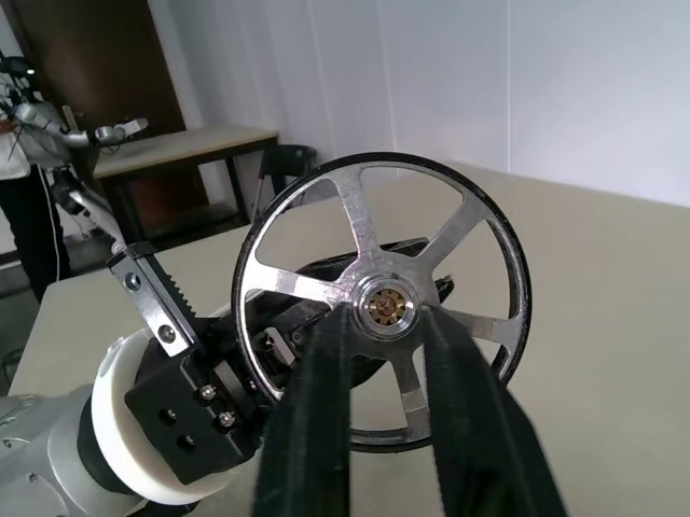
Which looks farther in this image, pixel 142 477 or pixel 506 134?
pixel 506 134

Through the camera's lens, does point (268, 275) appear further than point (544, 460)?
Yes

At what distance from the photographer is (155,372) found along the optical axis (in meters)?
0.13

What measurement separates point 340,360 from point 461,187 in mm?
58

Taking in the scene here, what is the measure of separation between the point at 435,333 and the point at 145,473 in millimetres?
109

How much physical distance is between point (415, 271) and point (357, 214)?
0.02 meters

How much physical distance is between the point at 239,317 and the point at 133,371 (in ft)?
0.18

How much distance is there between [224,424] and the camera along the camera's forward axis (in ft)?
0.43

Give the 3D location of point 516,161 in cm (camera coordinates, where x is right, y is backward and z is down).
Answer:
(33.8, -81.3, -18.0)

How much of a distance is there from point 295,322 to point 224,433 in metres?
0.04

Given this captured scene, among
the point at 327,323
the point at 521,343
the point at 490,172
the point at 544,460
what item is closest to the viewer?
the point at 544,460

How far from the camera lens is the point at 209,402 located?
5.08 inches

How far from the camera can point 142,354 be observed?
0.513 feet

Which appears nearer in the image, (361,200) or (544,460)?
(544,460)

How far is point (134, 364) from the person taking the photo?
15.1 centimetres

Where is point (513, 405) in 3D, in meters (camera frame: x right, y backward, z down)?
(0.028, -0.069, 0.025)

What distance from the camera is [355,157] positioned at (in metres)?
0.11

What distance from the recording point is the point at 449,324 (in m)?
0.09

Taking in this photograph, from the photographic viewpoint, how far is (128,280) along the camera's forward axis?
0.14m

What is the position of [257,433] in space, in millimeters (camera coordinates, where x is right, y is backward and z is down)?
(-26, -136, 57)

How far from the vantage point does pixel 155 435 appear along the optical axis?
0.447ft

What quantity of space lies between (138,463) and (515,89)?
2.671 ft

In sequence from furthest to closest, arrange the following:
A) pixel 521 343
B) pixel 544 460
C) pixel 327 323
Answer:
pixel 521 343 > pixel 327 323 > pixel 544 460
